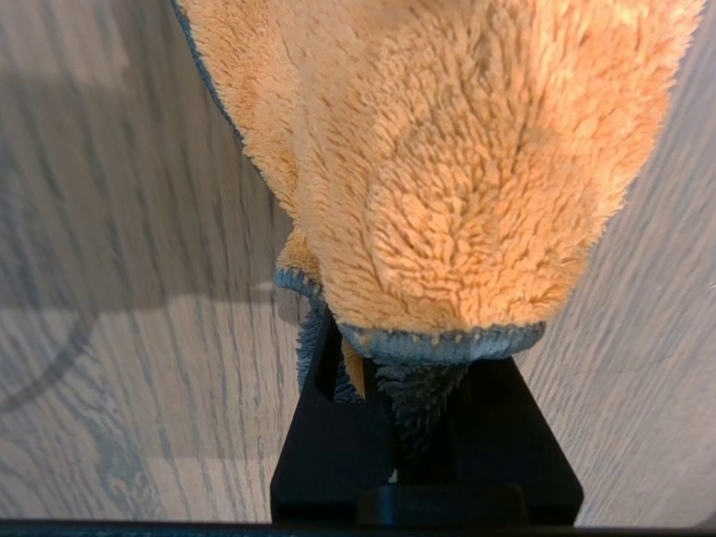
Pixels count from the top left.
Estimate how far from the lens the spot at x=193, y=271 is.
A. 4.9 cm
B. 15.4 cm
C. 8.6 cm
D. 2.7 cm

B

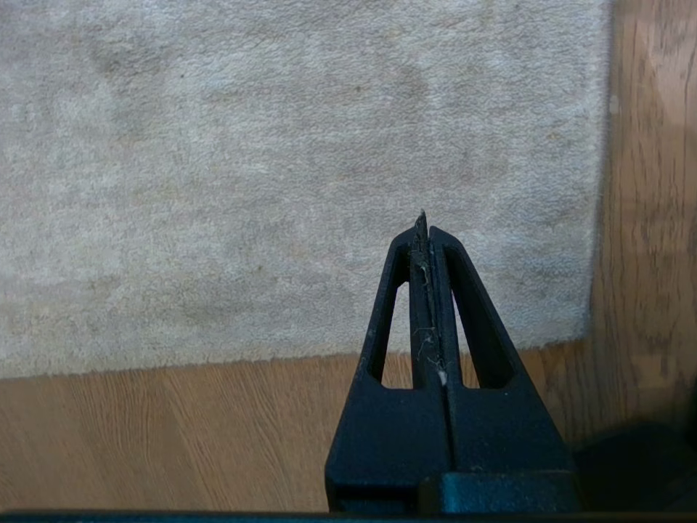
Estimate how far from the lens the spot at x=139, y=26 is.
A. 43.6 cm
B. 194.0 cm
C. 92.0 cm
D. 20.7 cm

A

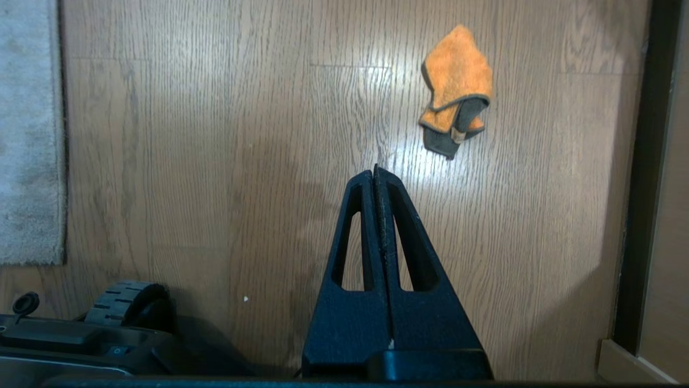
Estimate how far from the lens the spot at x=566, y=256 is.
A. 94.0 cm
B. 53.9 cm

B

